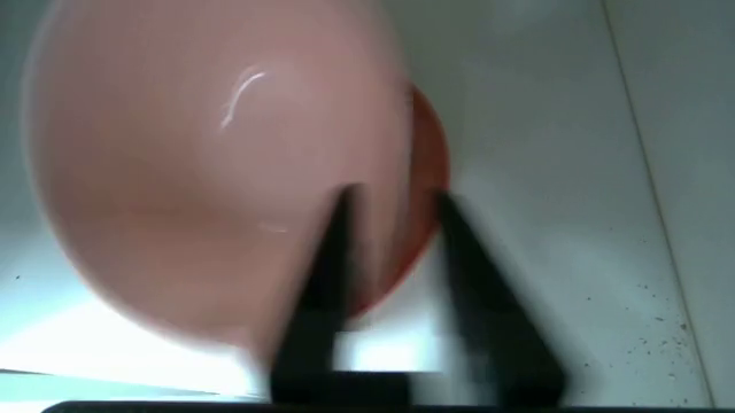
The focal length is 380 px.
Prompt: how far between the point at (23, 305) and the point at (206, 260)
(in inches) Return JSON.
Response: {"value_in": 5}

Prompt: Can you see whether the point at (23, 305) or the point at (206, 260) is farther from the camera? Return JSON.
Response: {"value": "point at (23, 305)"}

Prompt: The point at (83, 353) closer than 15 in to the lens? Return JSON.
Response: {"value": true}

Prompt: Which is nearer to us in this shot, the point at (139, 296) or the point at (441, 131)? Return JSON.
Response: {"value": "point at (139, 296)"}

